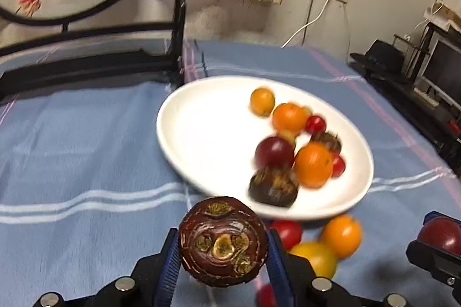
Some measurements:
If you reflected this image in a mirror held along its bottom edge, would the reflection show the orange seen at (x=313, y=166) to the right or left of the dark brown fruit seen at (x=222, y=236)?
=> Right
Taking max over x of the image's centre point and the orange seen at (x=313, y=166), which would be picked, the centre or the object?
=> The object
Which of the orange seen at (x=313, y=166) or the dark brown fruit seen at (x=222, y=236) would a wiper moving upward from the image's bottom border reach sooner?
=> The dark brown fruit
